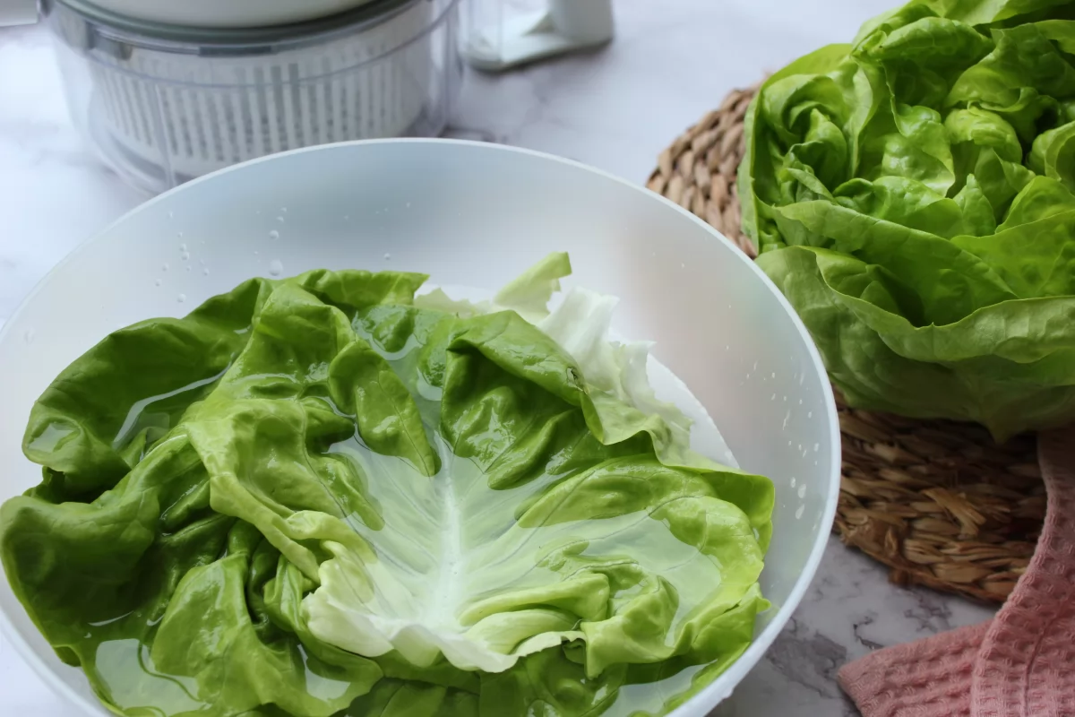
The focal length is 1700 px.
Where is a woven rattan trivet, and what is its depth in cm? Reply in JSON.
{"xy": [888, 460], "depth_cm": 69.8}
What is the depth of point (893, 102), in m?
0.695
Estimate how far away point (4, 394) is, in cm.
62.4
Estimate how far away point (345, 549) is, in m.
0.582
